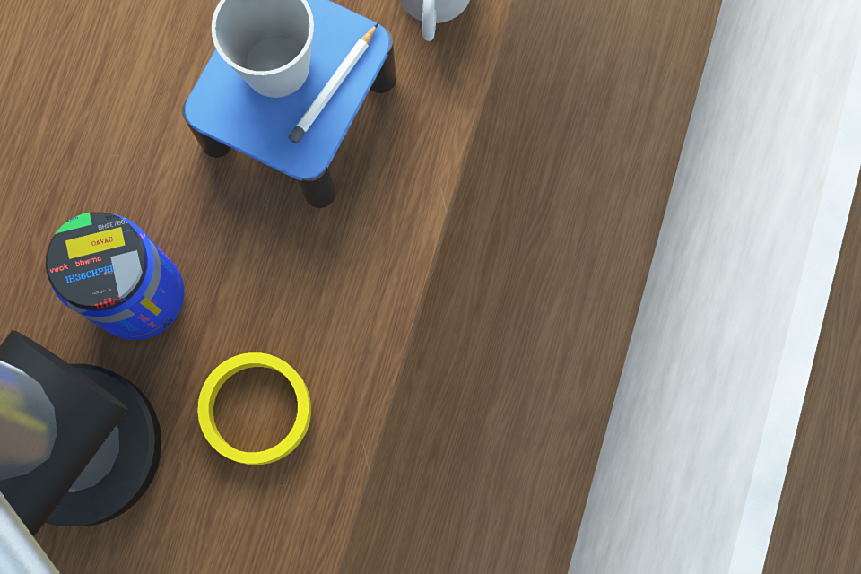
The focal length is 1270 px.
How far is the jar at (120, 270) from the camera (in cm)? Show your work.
Actual span ≈ 7.9 cm
Edge pixels: (78, 312), (151, 240)
Span in pixels = √((151 - 78)² + (312 - 240)²) = 103 px
Distance from the camera = focal length · actual span / span in pixels = 1270 · 7.9 / 103 = 97.4 cm
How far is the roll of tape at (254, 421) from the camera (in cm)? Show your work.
Actual span ≈ 9.4 cm
Edge pixels: (254, 352), (254, 464)
Span in pixels = 464 - 352 = 112 px
Distance from the camera = focal length · actual span / span in pixels = 1270 · 9.4 / 112 = 106.6 cm
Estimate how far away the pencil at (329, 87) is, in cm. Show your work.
Actual span ≈ 12.6 cm
Edge pixels: (291, 141), (378, 22)
Span in pixels = √((378 - 291)² + (141 - 22)²) = 147 px
Distance from the camera = focal length · actual span / span in pixels = 1270 · 12.6 / 147 = 108.9 cm
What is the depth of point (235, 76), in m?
1.065
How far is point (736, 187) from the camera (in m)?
1.217
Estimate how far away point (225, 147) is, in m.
1.131
